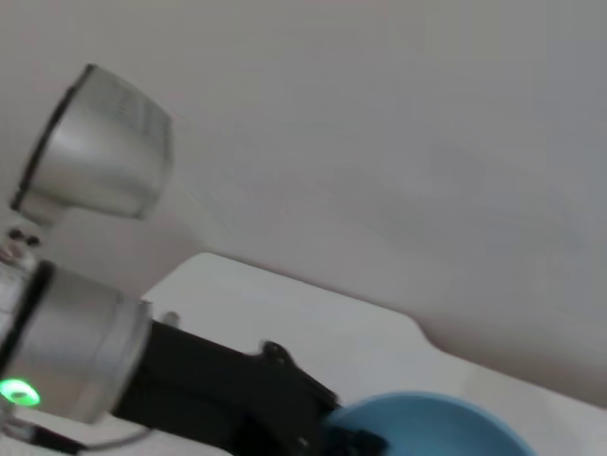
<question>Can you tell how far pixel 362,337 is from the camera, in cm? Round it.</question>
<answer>I'd estimate 54 cm.</answer>
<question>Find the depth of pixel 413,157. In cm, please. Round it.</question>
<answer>Pixel 413,157 sits about 39 cm away.</answer>
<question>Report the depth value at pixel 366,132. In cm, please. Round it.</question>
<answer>Close to 40 cm.</answer>
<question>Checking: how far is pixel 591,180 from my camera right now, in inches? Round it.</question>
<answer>12 in from the camera.</answer>
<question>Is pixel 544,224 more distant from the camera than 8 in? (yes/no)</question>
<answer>yes</answer>
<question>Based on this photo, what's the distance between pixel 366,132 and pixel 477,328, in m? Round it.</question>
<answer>0.19 m or so.</answer>
